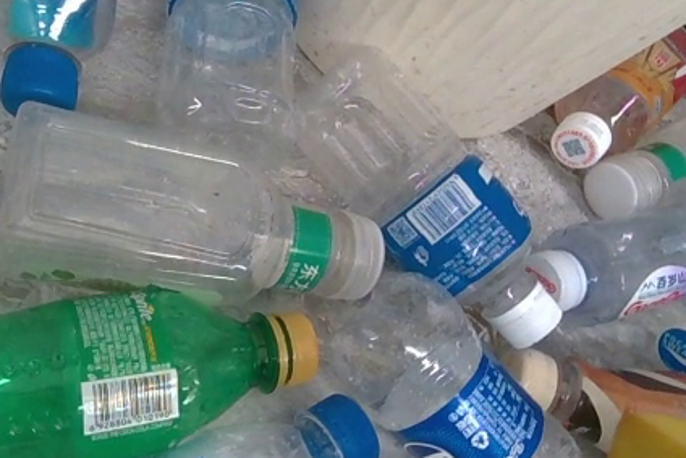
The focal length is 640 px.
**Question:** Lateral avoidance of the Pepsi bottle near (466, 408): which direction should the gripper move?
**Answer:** left

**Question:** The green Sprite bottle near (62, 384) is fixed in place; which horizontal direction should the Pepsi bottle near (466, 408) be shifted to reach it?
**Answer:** left

